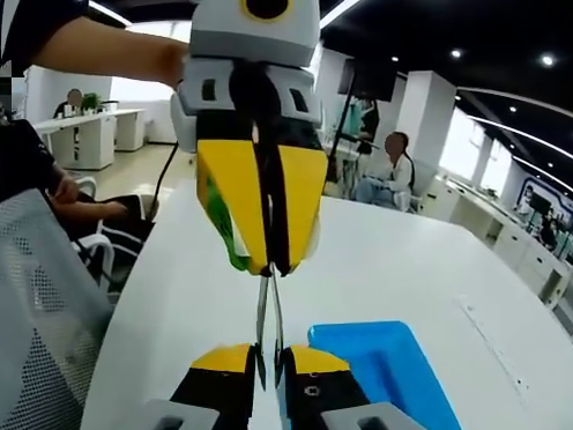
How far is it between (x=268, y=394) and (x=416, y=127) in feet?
14.087

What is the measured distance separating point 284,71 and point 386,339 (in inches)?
10.77

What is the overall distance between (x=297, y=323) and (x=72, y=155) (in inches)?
146.73

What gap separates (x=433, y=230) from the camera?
0.745m

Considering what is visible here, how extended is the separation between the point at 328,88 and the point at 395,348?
4442 mm

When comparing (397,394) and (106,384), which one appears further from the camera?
(397,394)

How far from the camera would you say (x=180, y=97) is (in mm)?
100

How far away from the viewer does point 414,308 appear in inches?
13.49

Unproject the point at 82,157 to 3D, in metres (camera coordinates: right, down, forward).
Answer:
(-2.702, -0.851, 2.362)

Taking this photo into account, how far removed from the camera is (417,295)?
375 mm

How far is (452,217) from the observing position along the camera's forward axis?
8.131ft

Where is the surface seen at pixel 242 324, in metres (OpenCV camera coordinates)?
(-0.049, 0.122, 0.251)

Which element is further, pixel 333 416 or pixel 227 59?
pixel 227 59

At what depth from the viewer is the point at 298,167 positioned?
10.2 centimetres

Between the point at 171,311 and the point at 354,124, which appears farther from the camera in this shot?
the point at 354,124

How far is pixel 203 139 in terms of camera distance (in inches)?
3.65

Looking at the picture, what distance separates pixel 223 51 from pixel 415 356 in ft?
1.013

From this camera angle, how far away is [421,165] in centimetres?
221.9

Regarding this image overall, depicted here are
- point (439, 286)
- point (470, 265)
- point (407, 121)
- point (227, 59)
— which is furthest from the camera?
point (407, 121)

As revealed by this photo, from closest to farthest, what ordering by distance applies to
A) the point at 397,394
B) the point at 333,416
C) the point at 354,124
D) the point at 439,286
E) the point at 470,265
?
1. the point at 333,416
2. the point at 397,394
3. the point at 439,286
4. the point at 470,265
5. the point at 354,124

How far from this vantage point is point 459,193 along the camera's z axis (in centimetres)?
239.3

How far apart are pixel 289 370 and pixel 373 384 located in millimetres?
195

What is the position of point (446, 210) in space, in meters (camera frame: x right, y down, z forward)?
(2.003, -0.093, 2.581)
